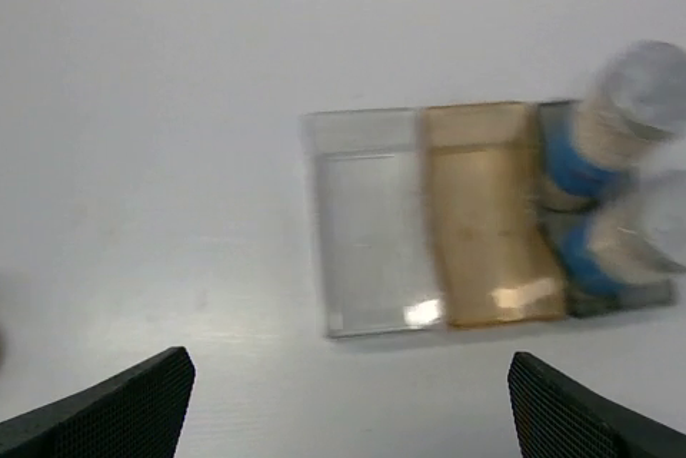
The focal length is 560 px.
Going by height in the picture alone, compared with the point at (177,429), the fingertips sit higher.
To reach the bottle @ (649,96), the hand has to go right.
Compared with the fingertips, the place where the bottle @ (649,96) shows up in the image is higher.
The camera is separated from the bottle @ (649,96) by 32 centimeters.
